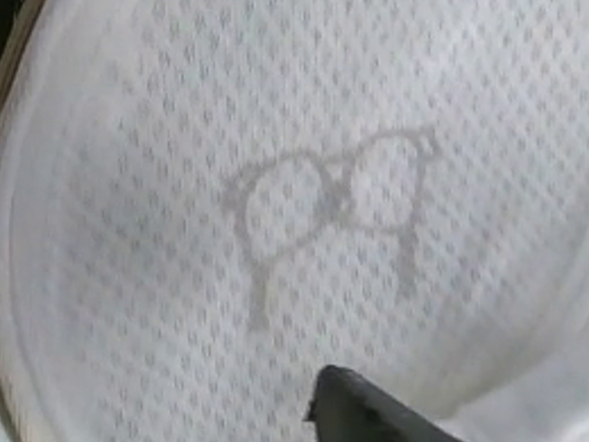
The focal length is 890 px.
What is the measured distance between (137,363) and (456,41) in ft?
0.300

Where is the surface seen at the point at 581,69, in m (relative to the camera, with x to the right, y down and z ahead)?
(0.060, -0.032, 0.204)

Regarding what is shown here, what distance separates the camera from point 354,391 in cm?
13.2

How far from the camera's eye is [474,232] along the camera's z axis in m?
0.212

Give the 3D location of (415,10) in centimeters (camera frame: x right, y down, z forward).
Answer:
(2.2, -4.0, 17.9)

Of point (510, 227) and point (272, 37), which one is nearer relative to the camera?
point (272, 37)

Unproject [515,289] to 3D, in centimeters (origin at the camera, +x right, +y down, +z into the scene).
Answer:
(5.1, 1.6, 22.0)

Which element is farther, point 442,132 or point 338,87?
point 442,132

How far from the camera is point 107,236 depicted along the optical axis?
0.152m

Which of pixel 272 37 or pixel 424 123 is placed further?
pixel 424 123

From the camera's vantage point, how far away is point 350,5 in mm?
168

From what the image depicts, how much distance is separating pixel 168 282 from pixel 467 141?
7.6 cm

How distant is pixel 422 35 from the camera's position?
0.183m

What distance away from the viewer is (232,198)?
169mm

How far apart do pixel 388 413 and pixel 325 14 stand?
0.251ft

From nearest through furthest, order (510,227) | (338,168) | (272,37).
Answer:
(272,37) < (338,168) < (510,227)

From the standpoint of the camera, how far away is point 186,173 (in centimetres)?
16.0

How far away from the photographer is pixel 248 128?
0.541 ft

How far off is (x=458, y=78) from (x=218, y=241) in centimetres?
6.3

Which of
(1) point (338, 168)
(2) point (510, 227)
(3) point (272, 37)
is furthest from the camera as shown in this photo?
(2) point (510, 227)

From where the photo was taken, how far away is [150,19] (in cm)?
14.4
